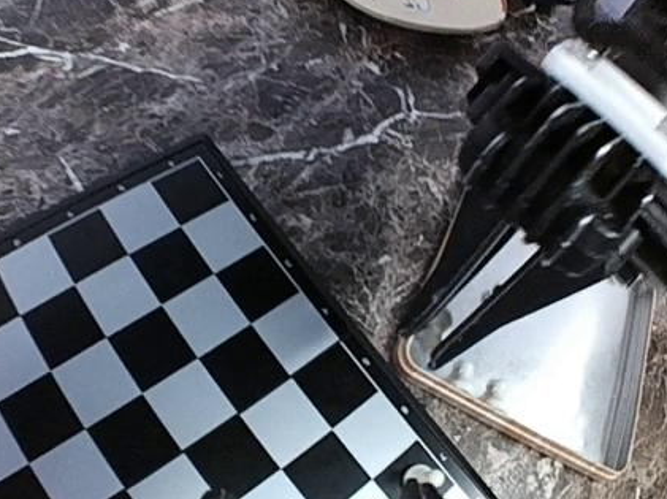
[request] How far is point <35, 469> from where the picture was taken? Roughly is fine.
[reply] It's 20 cm away.
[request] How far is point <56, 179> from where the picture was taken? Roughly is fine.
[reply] It's 28 cm away.
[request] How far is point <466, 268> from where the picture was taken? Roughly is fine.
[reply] It's 18 cm away.
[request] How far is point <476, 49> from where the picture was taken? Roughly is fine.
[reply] It's 44 cm away.
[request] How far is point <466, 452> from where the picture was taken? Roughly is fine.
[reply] It's 28 cm away.
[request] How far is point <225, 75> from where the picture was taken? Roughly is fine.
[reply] It's 35 cm away.
